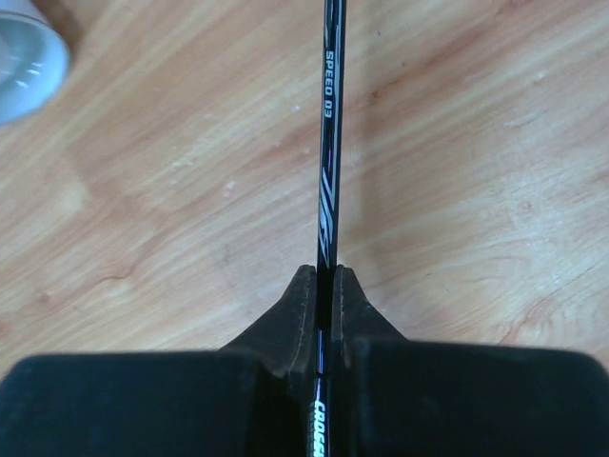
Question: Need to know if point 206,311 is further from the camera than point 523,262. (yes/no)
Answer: yes

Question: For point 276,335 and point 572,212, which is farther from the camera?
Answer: point 572,212

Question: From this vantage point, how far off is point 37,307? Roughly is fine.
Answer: approx. 234 mm

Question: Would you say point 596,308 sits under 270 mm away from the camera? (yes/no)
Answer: yes

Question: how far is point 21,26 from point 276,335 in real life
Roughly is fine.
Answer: approx. 169 mm

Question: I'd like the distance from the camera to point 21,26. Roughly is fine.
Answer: approx. 166 mm

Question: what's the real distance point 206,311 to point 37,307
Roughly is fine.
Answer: approx. 110 mm

